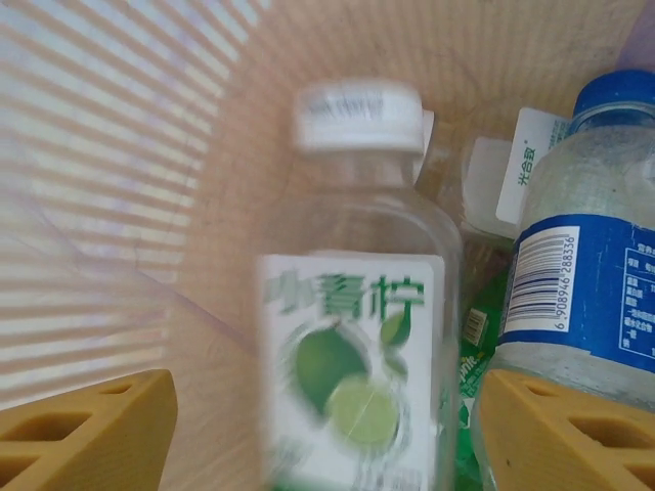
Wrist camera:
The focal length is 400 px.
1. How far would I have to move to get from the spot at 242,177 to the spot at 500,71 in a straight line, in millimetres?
117 mm
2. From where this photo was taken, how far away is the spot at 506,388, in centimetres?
8.2 cm
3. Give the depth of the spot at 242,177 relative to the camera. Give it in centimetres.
14.2 cm
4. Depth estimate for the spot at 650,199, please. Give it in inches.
4.6 in
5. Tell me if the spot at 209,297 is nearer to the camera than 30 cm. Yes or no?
yes
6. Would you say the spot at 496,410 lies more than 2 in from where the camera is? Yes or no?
yes
